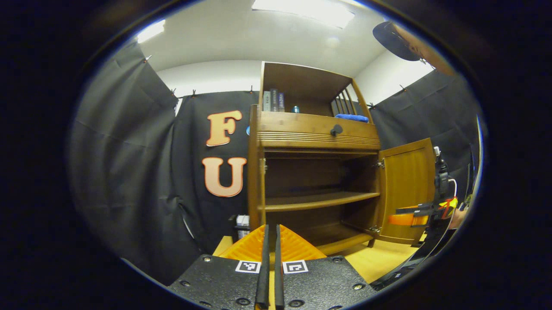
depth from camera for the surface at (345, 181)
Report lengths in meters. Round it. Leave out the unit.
0.76
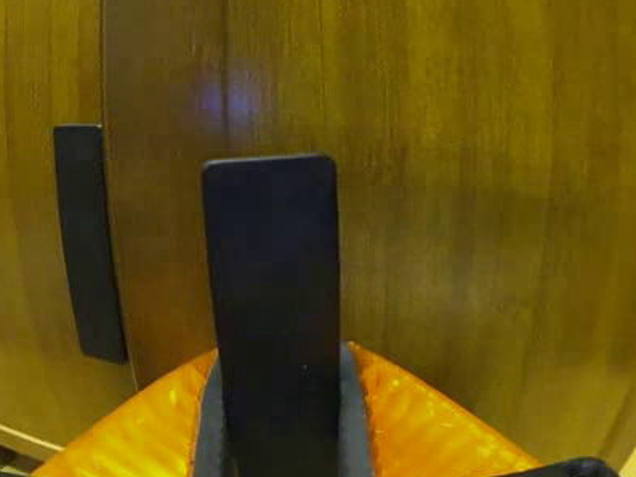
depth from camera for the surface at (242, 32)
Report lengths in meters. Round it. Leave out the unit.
0.14
